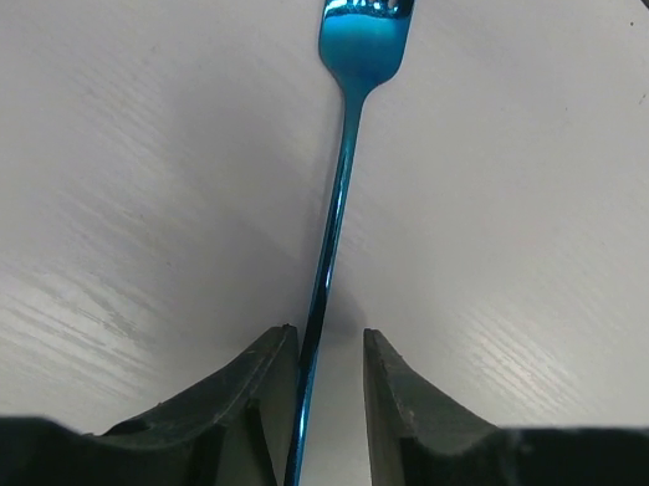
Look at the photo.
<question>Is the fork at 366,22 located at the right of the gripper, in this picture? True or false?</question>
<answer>True</answer>
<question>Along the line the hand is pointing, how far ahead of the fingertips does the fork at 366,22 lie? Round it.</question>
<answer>Approximately 0.05 m</answer>
